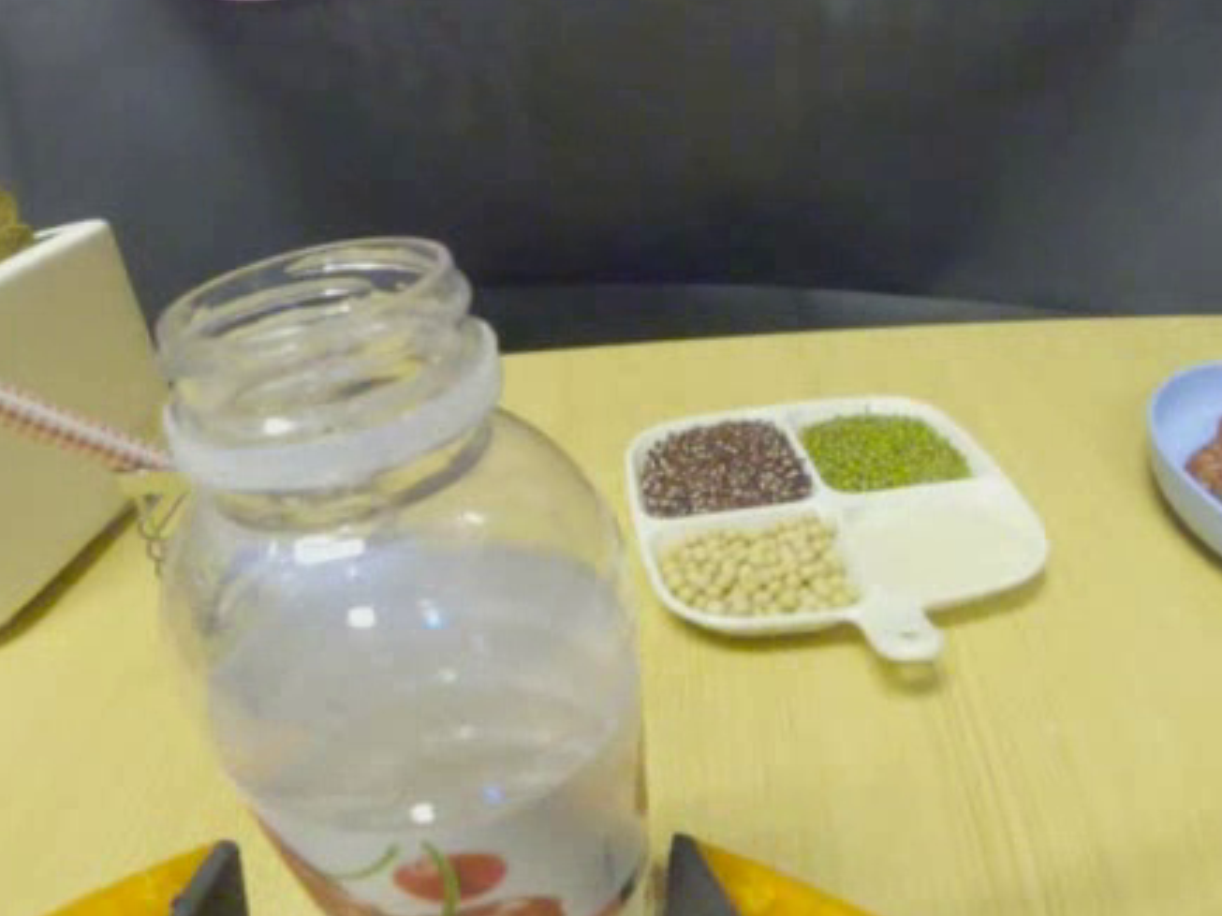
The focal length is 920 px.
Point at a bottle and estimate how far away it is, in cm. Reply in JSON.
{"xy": [391, 566], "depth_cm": 10.3}
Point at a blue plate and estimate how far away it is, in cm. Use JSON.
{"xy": [1178, 420], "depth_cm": 34.5}
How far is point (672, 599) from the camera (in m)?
0.317
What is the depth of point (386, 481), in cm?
10.0
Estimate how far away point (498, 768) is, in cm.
10.9
